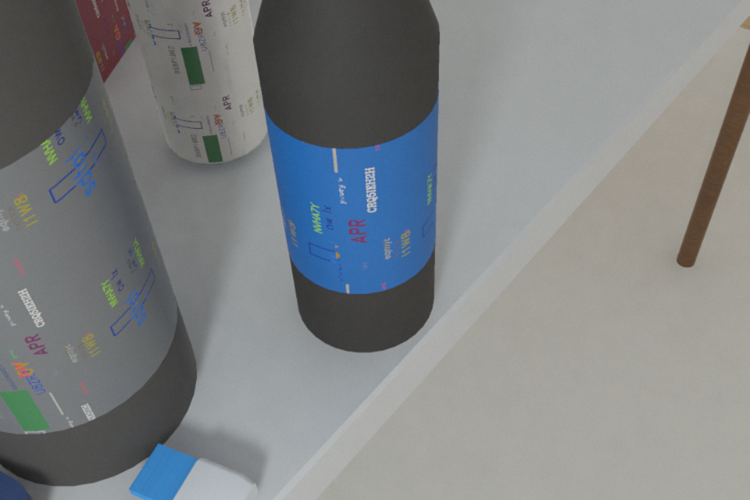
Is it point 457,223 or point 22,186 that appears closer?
point 22,186

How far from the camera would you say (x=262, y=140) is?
45.9 cm

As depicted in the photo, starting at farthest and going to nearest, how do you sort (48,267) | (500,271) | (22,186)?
(500,271) > (48,267) > (22,186)

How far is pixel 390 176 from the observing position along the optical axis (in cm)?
29.7

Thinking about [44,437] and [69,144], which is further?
[44,437]

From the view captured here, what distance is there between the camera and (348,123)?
276mm

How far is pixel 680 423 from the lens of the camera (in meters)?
1.203

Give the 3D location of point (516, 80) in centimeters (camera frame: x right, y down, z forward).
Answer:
(7.6, -9.2, 48.3)

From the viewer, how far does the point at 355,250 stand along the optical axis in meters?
0.321

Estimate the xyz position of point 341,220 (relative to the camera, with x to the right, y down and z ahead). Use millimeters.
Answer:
(-12, -10, 310)

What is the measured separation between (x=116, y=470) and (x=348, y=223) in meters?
0.131

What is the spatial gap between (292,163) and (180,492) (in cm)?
12.6

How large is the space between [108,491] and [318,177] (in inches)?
5.73

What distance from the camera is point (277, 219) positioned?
422 mm

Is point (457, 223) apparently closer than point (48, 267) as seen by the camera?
No

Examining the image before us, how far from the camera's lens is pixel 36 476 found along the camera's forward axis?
0.333 metres

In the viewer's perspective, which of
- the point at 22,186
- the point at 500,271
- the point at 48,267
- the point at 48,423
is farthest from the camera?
the point at 500,271

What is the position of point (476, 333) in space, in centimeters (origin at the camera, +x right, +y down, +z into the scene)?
(15.0, 12.4, 131.1)

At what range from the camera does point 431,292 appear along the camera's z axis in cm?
37.3

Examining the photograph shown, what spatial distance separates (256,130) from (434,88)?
6.77 inches

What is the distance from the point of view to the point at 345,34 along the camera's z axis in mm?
258

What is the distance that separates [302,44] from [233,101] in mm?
165

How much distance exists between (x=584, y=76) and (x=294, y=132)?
248 mm
